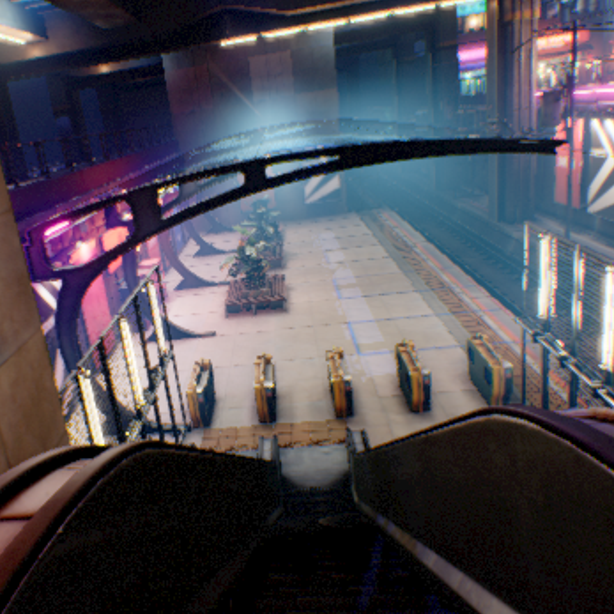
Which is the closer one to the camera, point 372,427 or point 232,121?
point 372,427

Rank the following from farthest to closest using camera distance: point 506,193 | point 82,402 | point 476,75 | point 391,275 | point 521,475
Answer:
point 476,75, point 506,193, point 391,275, point 82,402, point 521,475

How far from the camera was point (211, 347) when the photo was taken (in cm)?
2130

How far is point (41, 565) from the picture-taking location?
147cm

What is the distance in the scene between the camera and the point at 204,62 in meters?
40.0

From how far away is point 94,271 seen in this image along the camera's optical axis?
14.1 meters

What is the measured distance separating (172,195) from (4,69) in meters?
14.9

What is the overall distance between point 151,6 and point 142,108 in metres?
31.7

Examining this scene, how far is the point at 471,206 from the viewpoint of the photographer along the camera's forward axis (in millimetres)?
41644

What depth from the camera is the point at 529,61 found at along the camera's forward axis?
3229 centimetres

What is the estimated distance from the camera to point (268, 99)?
135 ft

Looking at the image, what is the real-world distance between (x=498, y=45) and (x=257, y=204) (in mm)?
15673

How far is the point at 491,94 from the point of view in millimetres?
34348

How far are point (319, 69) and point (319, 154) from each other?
30.4m

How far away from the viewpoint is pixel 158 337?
528 inches

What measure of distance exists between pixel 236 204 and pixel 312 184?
5.98 metres

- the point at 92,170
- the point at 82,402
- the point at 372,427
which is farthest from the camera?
the point at 92,170

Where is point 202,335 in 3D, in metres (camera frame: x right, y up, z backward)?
(-4.31, -1.10, -22.32)

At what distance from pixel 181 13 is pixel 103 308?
18453 millimetres

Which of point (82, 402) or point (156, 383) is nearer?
point (82, 402)

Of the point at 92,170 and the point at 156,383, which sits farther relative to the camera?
the point at 92,170

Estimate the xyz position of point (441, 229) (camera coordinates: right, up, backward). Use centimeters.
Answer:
(879, 546, -4126)

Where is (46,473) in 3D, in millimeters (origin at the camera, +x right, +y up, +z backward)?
(-1084, -689, -2207)
